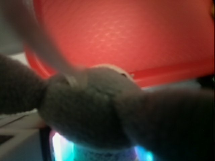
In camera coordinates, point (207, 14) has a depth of 13.3 centimetres.
